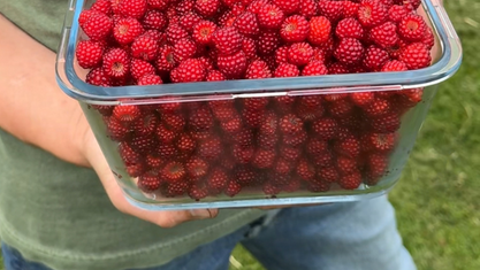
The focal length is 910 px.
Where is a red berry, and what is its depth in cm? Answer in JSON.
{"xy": [416, 56], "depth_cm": 45.6}
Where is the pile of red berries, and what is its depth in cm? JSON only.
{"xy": [252, 43], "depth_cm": 46.3}
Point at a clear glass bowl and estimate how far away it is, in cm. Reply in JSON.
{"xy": [240, 97], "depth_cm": 44.1}
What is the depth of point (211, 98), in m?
0.443
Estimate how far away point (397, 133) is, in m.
0.475
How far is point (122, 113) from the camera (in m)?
0.448
